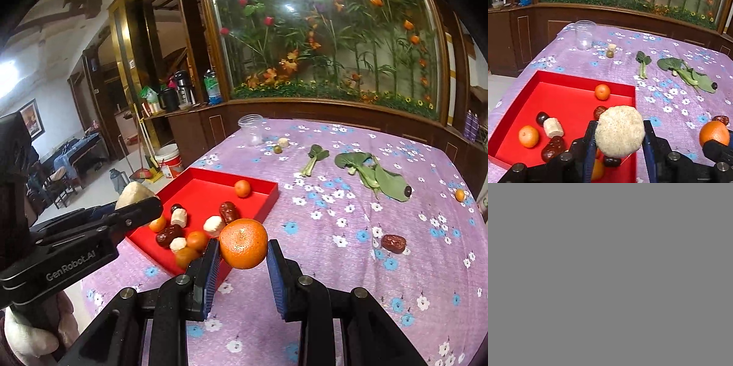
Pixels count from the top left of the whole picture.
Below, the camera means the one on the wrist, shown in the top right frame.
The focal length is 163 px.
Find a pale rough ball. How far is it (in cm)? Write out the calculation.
Position in the image: (620, 131)
Edges: (594, 135), (644, 128)
Apparent span = √((644 - 594)² + (135 - 128)²) = 50 px
Actual span ≈ 3.2 cm
Depth = focal length · actual span / apparent span = 163 · 3.2 / 50 = 10.4 cm
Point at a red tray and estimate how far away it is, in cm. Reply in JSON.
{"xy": [567, 90], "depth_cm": 35.9}
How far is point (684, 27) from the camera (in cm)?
134.1
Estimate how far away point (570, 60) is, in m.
0.469
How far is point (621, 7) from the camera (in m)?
1.307
